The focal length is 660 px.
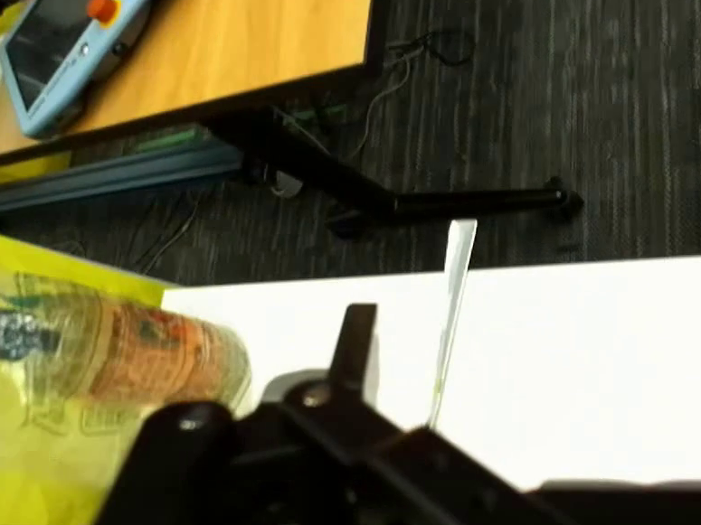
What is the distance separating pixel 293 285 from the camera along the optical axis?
0.478 metres

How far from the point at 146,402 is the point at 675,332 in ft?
0.991

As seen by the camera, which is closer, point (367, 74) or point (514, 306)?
point (514, 306)

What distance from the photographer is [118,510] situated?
0.300ft

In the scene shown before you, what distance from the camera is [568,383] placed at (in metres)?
0.331

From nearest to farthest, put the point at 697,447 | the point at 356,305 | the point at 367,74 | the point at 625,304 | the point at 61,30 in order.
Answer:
the point at 356,305 → the point at 697,447 → the point at 625,304 → the point at 367,74 → the point at 61,30

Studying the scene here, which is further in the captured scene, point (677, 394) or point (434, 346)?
point (434, 346)

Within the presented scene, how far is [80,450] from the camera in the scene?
1.278 ft

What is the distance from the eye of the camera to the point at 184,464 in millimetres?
99

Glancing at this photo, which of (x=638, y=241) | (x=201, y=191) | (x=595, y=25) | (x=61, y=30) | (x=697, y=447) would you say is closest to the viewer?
(x=697, y=447)

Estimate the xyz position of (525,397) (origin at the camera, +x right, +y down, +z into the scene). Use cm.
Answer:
(9.3, 7.2, 34.4)

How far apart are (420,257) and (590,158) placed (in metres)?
0.434

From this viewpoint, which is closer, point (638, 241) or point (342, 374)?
point (342, 374)

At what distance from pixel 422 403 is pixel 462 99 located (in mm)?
1109

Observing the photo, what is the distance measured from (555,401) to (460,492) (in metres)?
0.269

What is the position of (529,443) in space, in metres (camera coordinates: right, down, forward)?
(0.093, 0.094, 0.336)

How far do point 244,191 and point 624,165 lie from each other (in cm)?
109.2

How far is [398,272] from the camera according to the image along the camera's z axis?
1466 mm

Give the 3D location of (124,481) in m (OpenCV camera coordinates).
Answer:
(-0.031, 0.030, 0.097)

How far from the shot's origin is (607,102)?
1.169 m

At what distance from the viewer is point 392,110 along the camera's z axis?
4.973 ft

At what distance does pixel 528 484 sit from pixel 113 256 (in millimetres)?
2060

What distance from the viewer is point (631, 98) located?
114.2 cm
